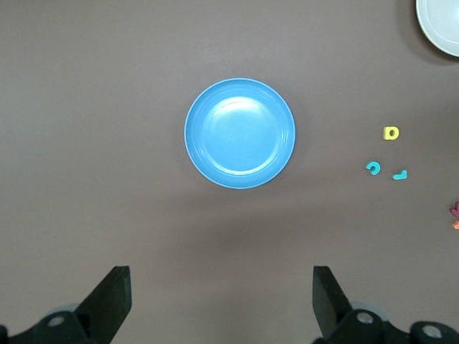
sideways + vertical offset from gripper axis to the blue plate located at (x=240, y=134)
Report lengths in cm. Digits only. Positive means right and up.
[0.7, 6.6]

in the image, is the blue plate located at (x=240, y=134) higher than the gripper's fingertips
yes

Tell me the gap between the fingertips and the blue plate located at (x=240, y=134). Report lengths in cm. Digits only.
41.6

